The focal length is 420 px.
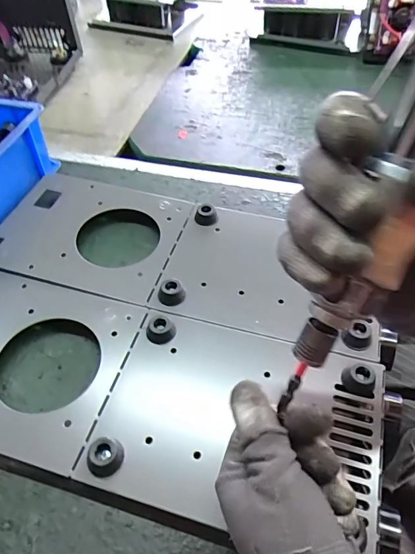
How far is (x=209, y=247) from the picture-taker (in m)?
0.43

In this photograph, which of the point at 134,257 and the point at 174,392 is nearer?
the point at 174,392

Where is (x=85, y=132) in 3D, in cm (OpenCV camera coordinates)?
(-17.8, -21.0, 61.2)

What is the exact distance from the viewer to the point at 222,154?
0.55 metres

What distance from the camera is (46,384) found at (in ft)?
1.17

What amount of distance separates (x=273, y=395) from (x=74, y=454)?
0.15 metres

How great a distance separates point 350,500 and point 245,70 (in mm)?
662

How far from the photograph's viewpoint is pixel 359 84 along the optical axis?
0.72m

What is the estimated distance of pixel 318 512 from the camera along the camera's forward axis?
20.3 centimetres

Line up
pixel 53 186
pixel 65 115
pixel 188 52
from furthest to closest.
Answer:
pixel 188 52 → pixel 65 115 → pixel 53 186

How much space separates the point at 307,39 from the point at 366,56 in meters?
0.10

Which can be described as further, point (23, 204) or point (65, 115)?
point (65, 115)

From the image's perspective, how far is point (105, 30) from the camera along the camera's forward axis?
817 mm

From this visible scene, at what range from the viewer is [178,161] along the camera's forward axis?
21.67 inches

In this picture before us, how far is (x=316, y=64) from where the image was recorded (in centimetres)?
70.7

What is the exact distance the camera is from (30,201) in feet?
1.56

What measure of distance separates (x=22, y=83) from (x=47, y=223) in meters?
0.32

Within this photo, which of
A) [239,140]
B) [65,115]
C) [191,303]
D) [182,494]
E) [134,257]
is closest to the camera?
[182,494]

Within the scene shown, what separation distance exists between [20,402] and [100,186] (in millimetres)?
253

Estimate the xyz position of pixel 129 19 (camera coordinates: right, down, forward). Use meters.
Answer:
(-0.150, -0.494, 0.808)

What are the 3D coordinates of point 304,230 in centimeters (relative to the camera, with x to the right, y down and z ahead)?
(4.2, -2.0, 18.3)

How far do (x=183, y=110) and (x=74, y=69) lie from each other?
244 mm

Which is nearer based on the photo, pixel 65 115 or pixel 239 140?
pixel 239 140
